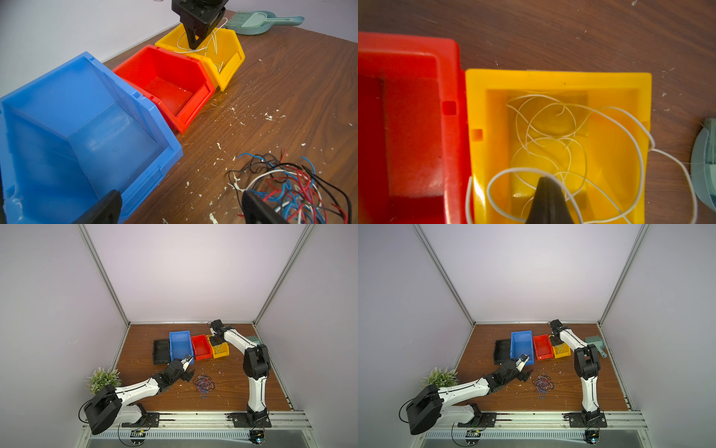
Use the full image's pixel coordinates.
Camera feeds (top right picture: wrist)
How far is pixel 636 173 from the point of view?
98 mm

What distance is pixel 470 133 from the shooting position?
76 millimetres

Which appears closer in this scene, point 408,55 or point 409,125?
point 408,55

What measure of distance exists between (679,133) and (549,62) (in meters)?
0.24

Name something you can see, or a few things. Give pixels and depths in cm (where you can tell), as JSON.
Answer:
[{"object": "red bin", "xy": [448, 77], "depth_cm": 7.3}, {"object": "white cable", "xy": [505, 170]}, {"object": "yellow bin", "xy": [478, 97], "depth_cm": 7.7}]

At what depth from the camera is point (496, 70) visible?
7.8cm

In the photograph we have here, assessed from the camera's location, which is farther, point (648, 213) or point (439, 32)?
point (648, 213)

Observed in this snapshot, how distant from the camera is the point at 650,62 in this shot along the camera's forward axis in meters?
0.19

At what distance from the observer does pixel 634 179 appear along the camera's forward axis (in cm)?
9.9

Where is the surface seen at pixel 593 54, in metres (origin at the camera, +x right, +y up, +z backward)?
(0.070, 0.075, -0.173)

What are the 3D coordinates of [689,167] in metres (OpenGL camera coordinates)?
(0.248, -0.085, -0.210)

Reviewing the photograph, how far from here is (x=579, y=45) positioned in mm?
169

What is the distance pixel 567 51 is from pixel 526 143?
0.12 metres

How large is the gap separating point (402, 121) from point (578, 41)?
22.4 centimetres

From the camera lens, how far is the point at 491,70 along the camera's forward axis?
3.00 inches

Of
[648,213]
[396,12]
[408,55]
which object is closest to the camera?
[408,55]

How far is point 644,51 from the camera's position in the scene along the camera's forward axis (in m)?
0.19

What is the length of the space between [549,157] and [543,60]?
116 mm
